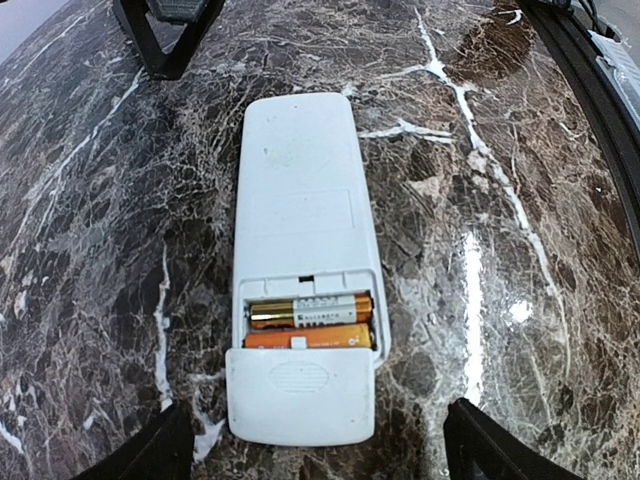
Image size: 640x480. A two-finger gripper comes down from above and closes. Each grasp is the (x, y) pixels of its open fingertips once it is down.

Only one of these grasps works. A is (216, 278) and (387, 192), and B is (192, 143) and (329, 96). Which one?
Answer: A

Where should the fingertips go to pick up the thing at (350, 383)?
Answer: [[217, 249], [399, 238]]

